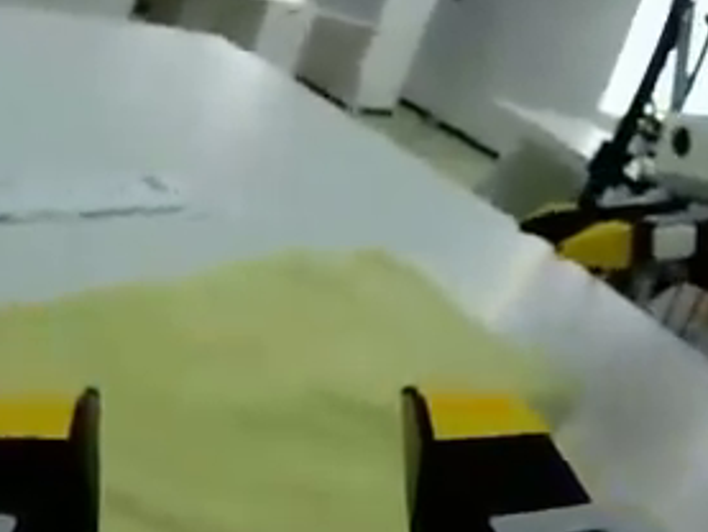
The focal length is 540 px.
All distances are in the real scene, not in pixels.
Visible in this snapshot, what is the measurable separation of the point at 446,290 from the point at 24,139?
373 mm

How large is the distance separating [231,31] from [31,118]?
274.1cm

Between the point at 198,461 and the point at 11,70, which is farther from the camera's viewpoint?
the point at 11,70

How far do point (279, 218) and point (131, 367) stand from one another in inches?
9.12

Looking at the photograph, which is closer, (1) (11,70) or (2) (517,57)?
(1) (11,70)

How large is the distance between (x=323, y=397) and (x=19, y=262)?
18.5cm

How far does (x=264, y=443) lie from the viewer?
243mm

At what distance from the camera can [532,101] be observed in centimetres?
442.9

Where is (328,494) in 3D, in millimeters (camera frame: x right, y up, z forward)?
(-8, -105, 233)

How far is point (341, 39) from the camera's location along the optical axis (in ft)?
13.193

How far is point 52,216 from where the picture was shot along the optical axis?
31.3 centimetres

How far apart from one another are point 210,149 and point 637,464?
47.5cm

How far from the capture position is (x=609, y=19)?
154.05 inches

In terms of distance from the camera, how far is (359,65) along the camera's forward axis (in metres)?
4.014

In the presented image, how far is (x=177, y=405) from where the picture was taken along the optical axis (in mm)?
237

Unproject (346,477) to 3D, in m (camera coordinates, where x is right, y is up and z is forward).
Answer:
(0.000, -0.101, 0.246)

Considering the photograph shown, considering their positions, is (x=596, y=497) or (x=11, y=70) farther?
(x=11, y=70)

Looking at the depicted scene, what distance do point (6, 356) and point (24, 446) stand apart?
0.161 meters

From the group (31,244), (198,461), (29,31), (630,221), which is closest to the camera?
(198,461)

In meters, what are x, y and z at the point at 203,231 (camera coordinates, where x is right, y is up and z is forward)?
(-0.108, 0.024, 0.381)

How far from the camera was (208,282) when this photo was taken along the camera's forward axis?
33.1 centimetres

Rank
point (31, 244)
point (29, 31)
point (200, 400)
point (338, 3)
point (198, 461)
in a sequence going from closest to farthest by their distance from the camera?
1. point (198, 461)
2. point (200, 400)
3. point (31, 244)
4. point (29, 31)
5. point (338, 3)

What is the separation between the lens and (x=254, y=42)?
2766mm
